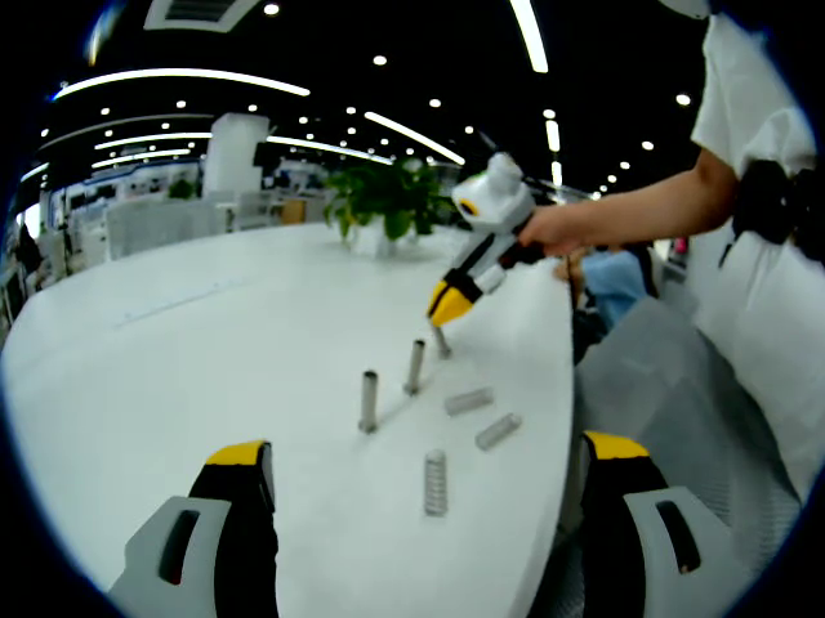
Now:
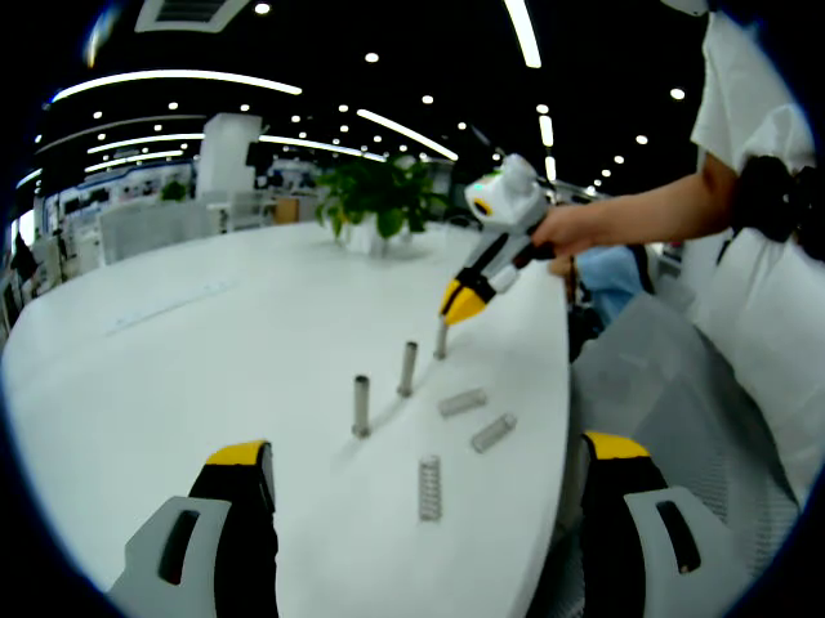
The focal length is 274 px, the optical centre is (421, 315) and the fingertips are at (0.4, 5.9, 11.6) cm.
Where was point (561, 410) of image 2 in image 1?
[565, 410]
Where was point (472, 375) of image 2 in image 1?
[479, 374]
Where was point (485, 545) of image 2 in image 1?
[489, 541]
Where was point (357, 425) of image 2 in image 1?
[364, 421]
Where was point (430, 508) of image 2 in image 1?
[435, 504]
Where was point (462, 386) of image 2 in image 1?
[468, 385]
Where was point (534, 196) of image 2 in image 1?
[519, 195]
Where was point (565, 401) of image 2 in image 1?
[569, 402]
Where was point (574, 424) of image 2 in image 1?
[578, 425]
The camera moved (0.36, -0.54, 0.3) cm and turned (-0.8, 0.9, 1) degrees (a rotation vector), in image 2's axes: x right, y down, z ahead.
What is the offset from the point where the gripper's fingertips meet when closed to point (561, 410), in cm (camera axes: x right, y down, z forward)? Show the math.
In image 1: (565, 410)
Lens distortion: too large to triangulate
Estimated depth ≈ 27.1 cm
Right of the camera ≈ 15.9 cm
Down from the camera ≈ 10.9 cm
From the fingertips = (right, down, depth) − fingertips = (15.9, 10.9, 27.1) − (0.4, 5.9, 11.6) = (15.5, 5.0, 15.5) cm
Is that point where the fingertips would close? no
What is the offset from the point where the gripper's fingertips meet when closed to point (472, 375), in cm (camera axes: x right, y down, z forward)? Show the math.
In image 1: (479, 374)
Lens distortion: small
Without the rotation = (479, 374) rotated by (0.8, -0.9, -1) degrees = (475, 369)
Shift in y = 369 − 375 = -6 px, too small to triangulate
Estimated depth ≈ 31.5 cm
Right of the camera ≈ 6.0 cm
Down from the camera ≈ 7.1 cm
From the fingertips = (right, down, depth) − fingertips = (6.0, 7.1, 31.5) − (0.4, 5.9, 11.6) = (5.6, 1.2, 19.9) cm
Is that point where the fingertips would close? no
